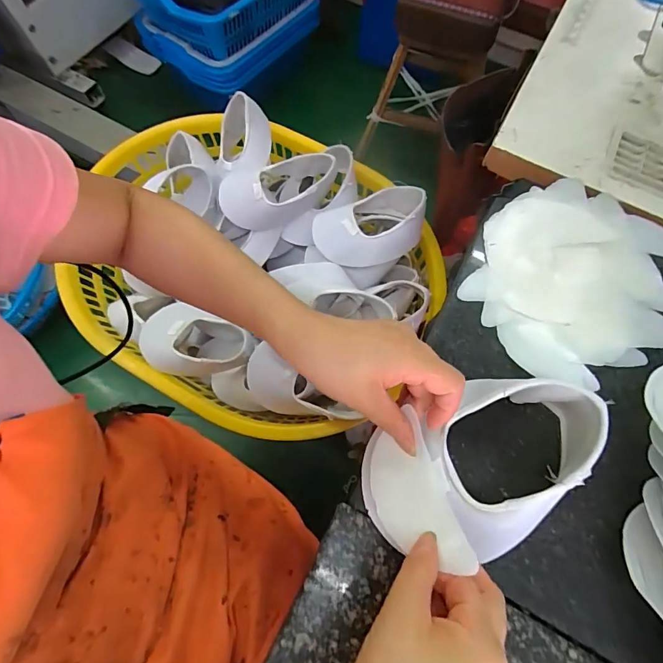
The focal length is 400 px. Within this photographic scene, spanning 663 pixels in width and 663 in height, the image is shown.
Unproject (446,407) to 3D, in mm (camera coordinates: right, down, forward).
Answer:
(78, 50, 276)

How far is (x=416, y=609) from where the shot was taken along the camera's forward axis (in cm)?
23.8

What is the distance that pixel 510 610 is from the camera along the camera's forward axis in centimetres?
29.1

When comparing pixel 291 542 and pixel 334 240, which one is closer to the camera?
pixel 291 542

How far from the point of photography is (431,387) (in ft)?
0.887

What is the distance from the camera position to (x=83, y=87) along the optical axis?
128.9 centimetres

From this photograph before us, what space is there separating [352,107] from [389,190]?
1004mm

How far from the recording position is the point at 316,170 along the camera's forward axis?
0.622 m

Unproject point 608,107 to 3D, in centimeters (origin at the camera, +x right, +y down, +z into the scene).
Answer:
(34.2, -27.8, 45.7)

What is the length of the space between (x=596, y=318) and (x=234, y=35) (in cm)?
129.2

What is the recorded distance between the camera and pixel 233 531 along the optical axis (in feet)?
1.442

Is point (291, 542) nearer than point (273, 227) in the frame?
Yes

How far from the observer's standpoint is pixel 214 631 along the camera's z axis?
402mm

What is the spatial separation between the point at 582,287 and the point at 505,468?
0.181m

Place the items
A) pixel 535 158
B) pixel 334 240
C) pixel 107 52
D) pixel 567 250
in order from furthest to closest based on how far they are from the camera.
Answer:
1. pixel 107 52
2. pixel 334 240
3. pixel 535 158
4. pixel 567 250

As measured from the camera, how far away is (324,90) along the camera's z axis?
134.8cm

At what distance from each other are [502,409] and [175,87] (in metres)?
1.724

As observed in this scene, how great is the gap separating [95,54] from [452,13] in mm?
1384

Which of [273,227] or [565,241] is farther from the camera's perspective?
[273,227]

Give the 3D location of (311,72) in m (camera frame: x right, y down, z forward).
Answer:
(-0.068, -0.905, 1.320)

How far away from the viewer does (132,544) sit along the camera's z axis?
1.217 feet

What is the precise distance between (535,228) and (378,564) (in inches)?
12.85

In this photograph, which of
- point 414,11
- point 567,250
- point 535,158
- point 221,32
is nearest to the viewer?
point 567,250
